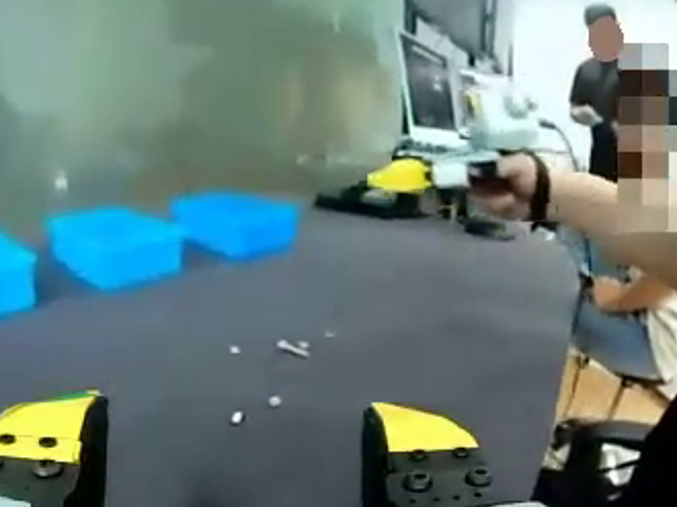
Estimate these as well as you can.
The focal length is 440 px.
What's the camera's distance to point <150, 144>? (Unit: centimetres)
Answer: 72.1 centimetres.
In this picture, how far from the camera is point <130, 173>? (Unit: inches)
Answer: I'd estimate 27.5 inches.
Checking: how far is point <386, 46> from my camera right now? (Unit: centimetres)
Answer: The camera is 135.9 centimetres from point <386, 46>.
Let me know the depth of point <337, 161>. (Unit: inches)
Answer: It's 48.7 inches away.
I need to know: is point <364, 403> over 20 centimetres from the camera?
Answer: yep
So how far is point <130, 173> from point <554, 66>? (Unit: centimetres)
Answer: 247.2 centimetres
